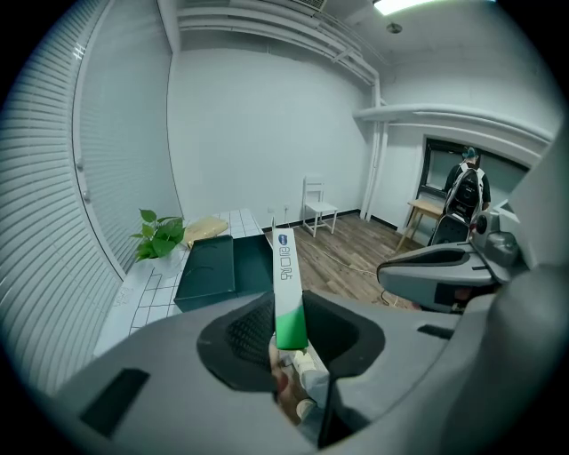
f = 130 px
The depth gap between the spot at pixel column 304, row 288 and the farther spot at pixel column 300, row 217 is 1.16 m.
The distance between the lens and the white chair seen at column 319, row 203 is 2.29 m.
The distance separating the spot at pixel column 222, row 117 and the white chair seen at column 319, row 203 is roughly 1.90 m.
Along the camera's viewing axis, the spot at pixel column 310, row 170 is 2.13 m out.
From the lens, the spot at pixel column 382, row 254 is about 1.75 m away.
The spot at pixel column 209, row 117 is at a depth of 1.10 m.
